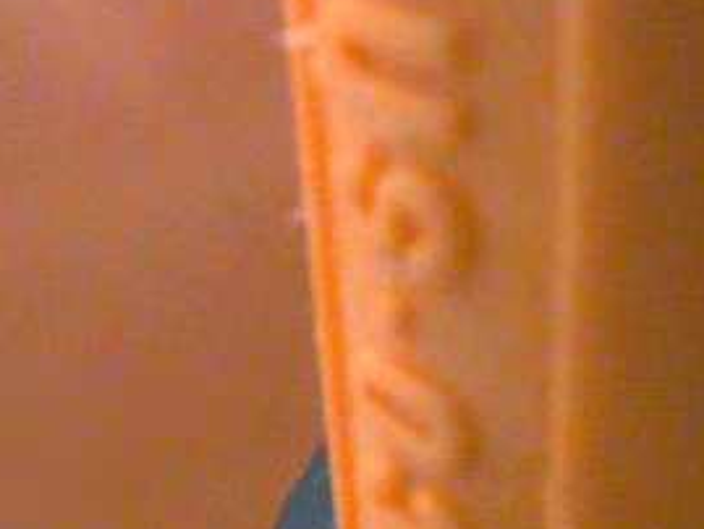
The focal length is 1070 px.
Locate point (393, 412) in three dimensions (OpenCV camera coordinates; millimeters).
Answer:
(3, 9, 62)

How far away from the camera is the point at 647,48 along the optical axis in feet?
0.147

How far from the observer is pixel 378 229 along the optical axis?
0.058 meters

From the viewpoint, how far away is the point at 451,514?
0.204 feet

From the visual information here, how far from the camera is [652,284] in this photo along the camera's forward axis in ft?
0.163

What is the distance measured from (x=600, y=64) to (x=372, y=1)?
0.012 meters

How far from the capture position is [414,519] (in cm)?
6.4

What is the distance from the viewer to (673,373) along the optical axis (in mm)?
51

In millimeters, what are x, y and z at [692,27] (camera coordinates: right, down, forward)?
(14, -10, 44)

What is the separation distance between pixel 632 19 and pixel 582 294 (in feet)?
0.046

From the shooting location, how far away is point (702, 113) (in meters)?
0.045

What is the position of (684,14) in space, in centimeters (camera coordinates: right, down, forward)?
(1.4, -1.1, 4.4)

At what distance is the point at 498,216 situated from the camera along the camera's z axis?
0.053 meters

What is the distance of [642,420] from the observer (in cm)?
5.3
